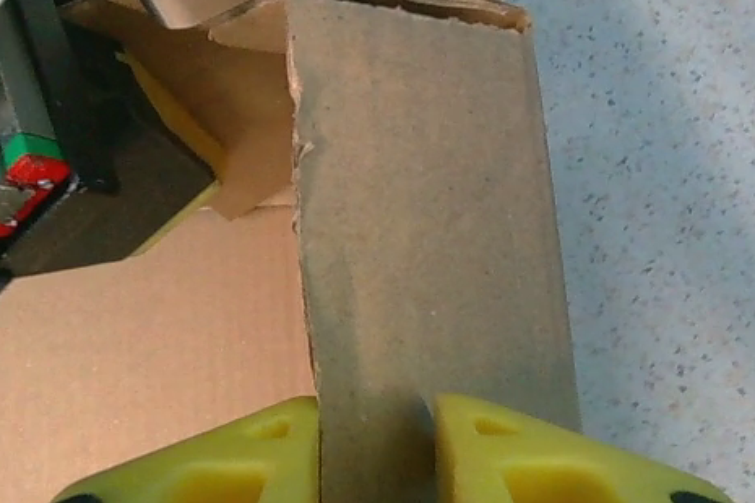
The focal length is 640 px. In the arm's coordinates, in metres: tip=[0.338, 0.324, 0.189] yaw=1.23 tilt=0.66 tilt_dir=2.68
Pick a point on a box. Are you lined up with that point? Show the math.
Box: pixel (362, 107)
Where the gripper would land if it went straight down: (380, 427)
Offset right in the picture ≈ -0.003 m
Offset up in the picture ≈ 0.049 m
Picture right, in the arm's axes = (cos(yaw), sin(yaw)) = (cos(1.23), sin(1.23)) = (0.334, 0.942)
Picture up, in the arm's axes = (-sin(yaw), cos(yaw)) = (-0.942, 0.334)
Move = offset right × picture right + offset up × picture up = -0.003 × (0.334, 0.942) + 0.049 × (-0.942, 0.334) = (-0.047, 0.014) m
New position = tip + move = (0.338, 0.324) + (-0.047, 0.014) = (0.291, 0.338) m
Distance to move = √((-0.047)² + 0.014²) = 0.049 m
Lined up (within 0.02 m)? 0.049 ≥ 0.02, so no
